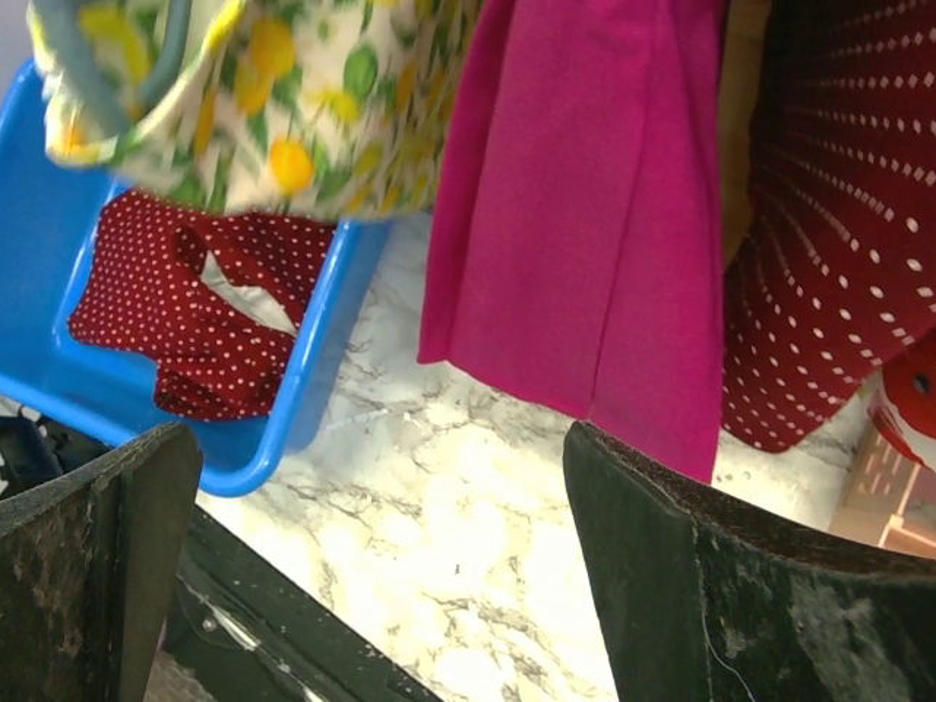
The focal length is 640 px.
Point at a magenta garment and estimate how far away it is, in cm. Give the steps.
Location: (575, 278)
Edge pixels: (432, 240), (720, 240)
Size in pixels = 720 - 432 = 288 px
True size ≈ 11.0 cm
Distance from the camera = focal length · true size / size in pixels = 640 · 11.0 / 288 = 24.4 cm
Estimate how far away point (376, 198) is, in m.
0.270
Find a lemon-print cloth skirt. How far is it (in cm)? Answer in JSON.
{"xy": [290, 123], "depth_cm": 21.2}
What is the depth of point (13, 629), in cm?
7.9
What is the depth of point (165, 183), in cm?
19.5
